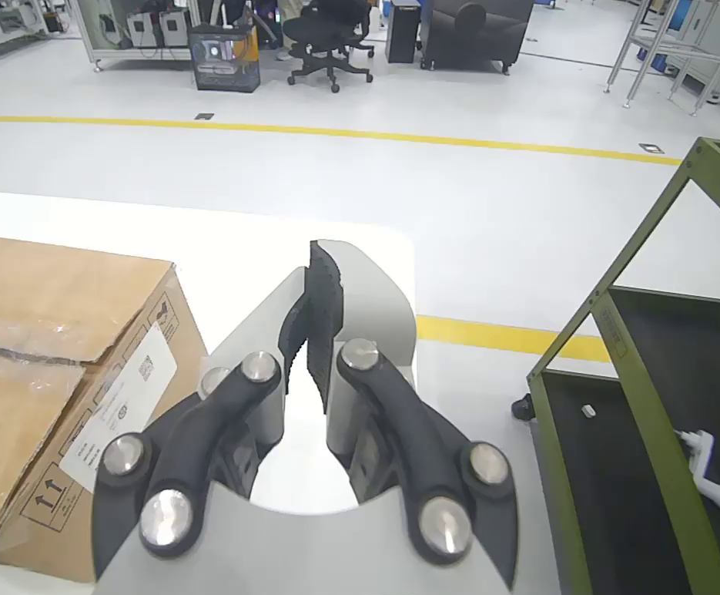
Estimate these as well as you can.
Prompt: Tell me: the surface at 546,320 or the surface at 395,126, which is nearer the camera?
Response: the surface at 546,320

Prompt: How far does the surface at 445,110 lie from the point of view of this shot? A rough figure will do.
Response: ~228 cm

Prompt: What's the camera's distance to the surface at 55,384? A rough figure will do.
Response: ~21 cm

